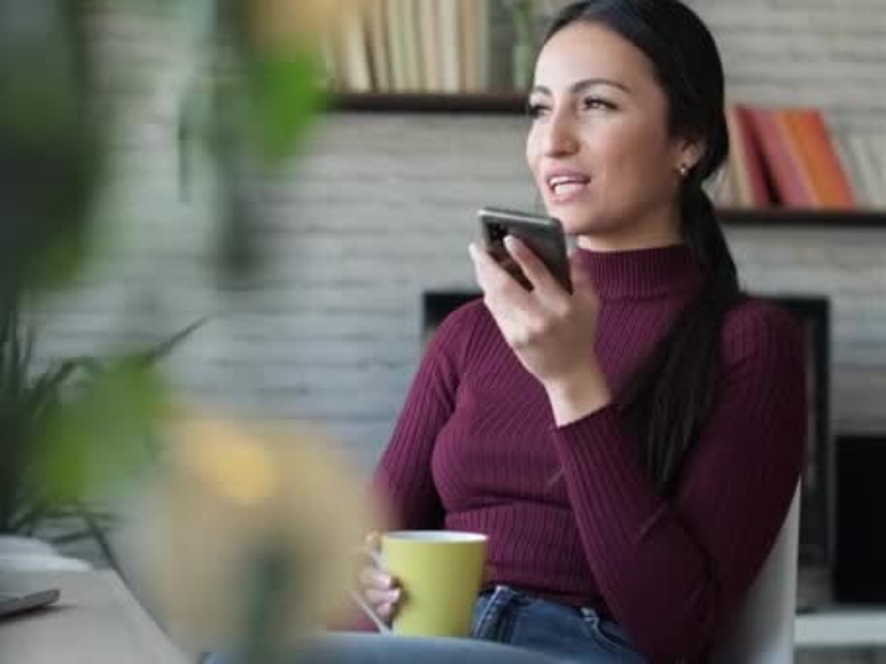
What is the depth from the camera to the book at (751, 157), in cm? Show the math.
Edges: (735, 104), (755, 208)
Actual span across the view ≈ 18.8 cm
Span in pixels = √((755 − 735)² + (208 − 104)²) = 106 px
Focal length ≈ 2600 px
Depth = focal length × actual span / span in pixels = 2600 × 18.8 / 106 = 461.1 cm
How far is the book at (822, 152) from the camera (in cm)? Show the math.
Edges: (797, 108), (837, 208)
Actual span across the view ≈ 19.1 cm
Span in pixels = √((837 − 797)² + (208 − 108)²) = 108 px
Depth = focal length × actual span / span in pixels = 2600 × 19.1 / 108 = 459.8 cm
